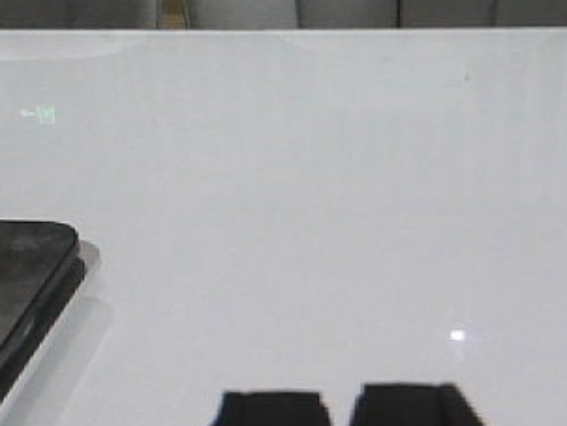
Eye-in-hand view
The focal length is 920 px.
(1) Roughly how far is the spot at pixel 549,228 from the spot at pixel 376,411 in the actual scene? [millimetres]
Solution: 435 mm
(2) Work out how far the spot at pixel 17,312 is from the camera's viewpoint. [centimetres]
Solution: 40.3 cm
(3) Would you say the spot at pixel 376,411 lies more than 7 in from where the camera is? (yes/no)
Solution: no
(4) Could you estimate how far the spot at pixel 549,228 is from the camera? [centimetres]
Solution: 52.3 cm
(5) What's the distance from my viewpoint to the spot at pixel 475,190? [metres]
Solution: 0.567 m
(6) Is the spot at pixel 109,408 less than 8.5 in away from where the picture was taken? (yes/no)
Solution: no
